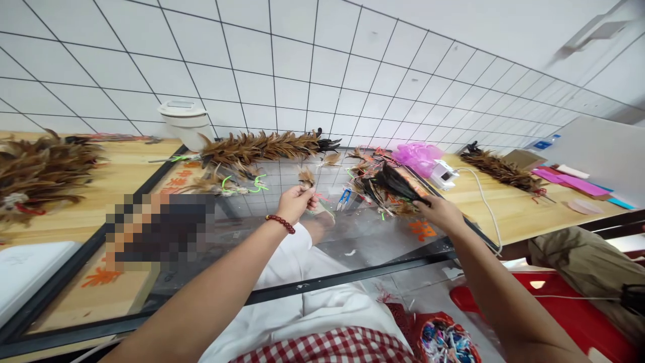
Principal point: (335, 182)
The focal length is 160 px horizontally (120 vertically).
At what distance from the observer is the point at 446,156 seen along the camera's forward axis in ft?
3.165

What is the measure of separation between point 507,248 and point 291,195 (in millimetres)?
1295

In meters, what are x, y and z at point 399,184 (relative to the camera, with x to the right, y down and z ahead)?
(0.170, 0.006, 0.424)

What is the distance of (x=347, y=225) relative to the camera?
4.037 ft

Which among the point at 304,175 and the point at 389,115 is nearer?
the point at 304,175

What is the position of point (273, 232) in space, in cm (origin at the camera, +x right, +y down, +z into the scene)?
(-10.7, 11.2, 27.1)

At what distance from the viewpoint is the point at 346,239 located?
3.804 ft

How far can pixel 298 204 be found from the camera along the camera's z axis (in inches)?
12.52

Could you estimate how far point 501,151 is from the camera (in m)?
1.082

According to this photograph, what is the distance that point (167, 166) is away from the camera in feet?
1.360

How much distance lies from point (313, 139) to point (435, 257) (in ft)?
1.856

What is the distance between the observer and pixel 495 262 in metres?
0.269

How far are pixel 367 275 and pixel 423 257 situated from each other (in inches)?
5.62

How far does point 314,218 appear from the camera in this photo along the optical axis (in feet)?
2.669

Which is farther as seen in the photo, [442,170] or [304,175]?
[442,170]

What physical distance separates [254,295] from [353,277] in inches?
6.22

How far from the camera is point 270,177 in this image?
2.696ft

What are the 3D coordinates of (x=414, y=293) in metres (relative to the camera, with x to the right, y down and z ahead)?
(0.462, 0.857, 0.935)

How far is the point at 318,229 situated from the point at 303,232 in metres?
0.383

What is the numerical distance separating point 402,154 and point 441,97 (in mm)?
301
